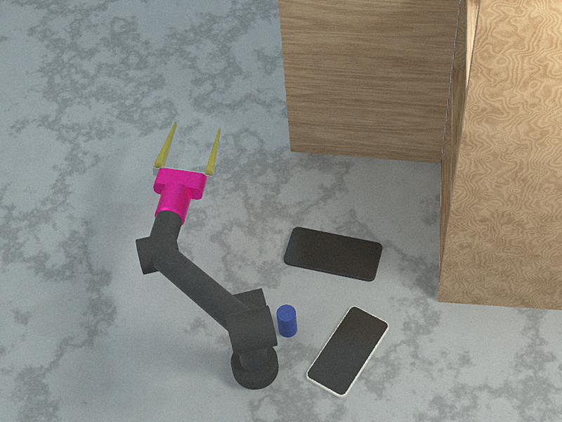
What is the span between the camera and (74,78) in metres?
1.971

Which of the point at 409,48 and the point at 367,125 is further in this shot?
the point at 367,125

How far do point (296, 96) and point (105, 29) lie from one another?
0.534 metres

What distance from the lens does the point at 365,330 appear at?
5.306 feet

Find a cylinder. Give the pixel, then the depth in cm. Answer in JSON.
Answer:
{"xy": [286, 321], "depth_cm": 158.3}

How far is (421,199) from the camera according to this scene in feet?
5.787

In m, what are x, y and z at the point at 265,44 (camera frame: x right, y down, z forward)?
(-0.030, -0.327, 1.992)

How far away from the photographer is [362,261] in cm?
169.0

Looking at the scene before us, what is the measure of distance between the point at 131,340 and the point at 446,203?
0.578 meters

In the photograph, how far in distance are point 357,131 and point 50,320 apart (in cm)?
61.1

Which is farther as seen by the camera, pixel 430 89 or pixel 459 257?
pixel 430 89

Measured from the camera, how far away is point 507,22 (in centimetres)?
112.0

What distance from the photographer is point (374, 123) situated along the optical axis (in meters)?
1.736

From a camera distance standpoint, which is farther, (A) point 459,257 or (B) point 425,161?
(B) point 425,161

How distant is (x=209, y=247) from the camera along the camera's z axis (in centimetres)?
173.4

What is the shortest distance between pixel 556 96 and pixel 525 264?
383mm

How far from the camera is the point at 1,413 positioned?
5.192 ft

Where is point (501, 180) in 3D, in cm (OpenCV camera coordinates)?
(29.6, -4.1, 135.9)
